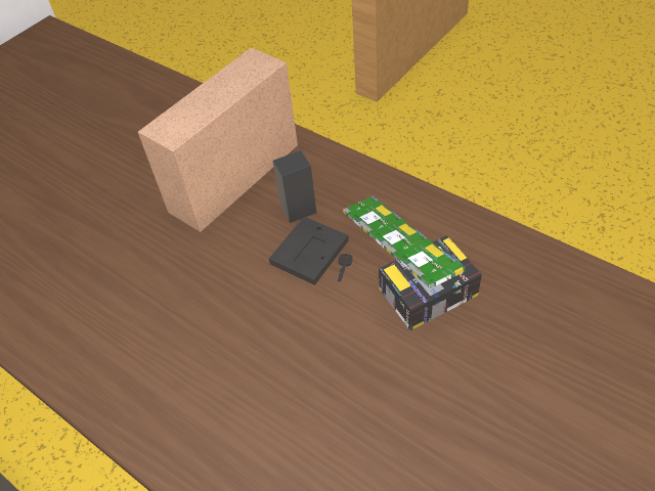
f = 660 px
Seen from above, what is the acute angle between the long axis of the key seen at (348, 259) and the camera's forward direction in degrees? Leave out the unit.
20
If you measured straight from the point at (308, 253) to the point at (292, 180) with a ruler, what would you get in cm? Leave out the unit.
10.9
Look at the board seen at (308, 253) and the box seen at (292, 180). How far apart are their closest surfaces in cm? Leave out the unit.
0.8
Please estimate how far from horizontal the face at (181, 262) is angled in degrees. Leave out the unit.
0
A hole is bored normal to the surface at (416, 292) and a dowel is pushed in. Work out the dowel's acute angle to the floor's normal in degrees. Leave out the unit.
0
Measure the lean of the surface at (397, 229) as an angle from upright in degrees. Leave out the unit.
72
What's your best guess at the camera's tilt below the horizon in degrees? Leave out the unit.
50
